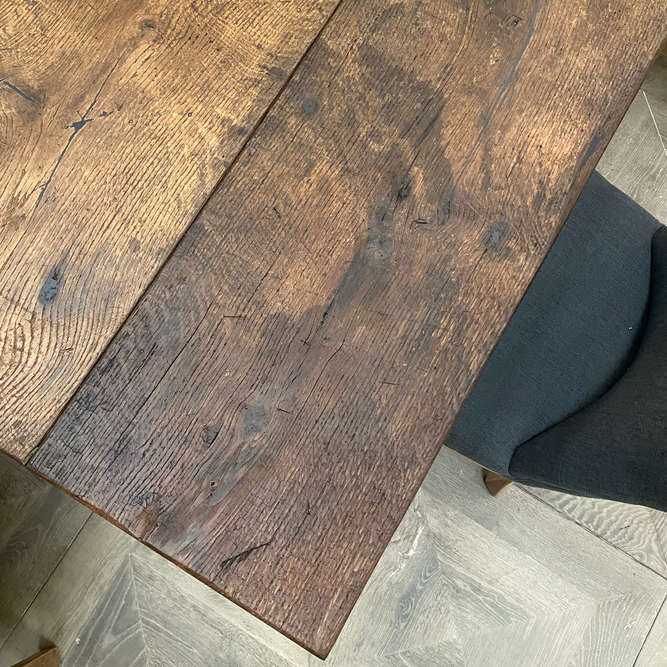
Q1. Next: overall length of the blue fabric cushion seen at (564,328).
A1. 1.5 ft.

